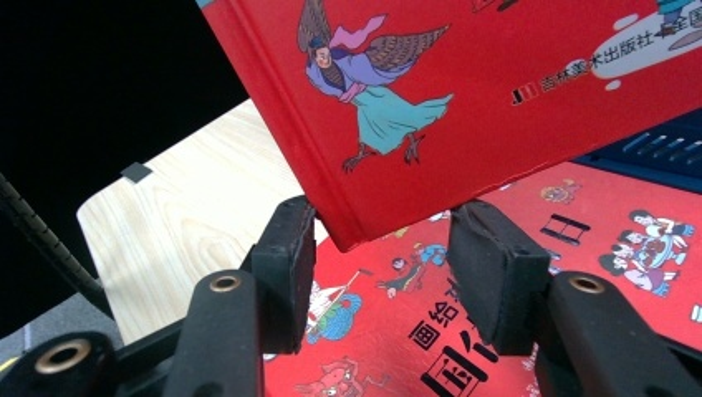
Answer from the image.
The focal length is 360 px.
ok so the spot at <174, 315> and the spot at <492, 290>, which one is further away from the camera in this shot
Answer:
the spot at <174, 315>
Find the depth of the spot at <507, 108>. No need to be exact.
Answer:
approx. 79 millimetres
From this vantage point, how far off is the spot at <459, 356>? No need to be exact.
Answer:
approx. 124 millimetres
